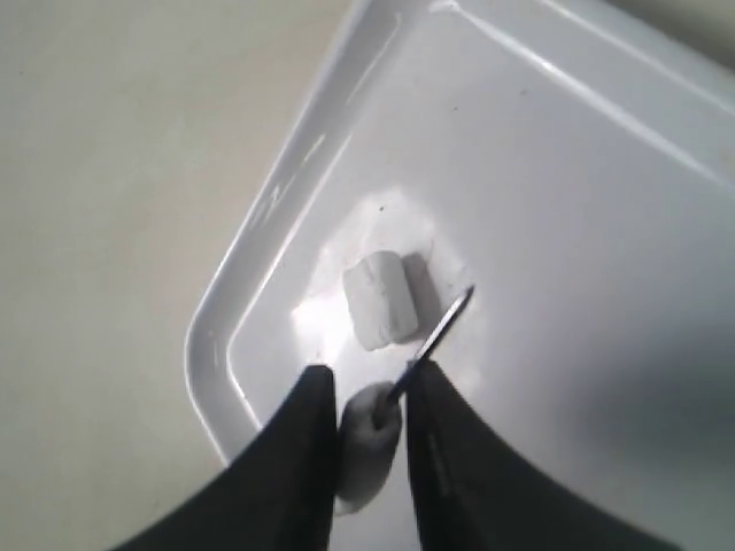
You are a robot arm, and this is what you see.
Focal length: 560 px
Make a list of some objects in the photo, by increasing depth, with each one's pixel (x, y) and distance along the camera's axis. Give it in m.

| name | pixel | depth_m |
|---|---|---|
| white tray | [571, 162] | 0.148 |
| white block | [383, 312] | 0.167 |

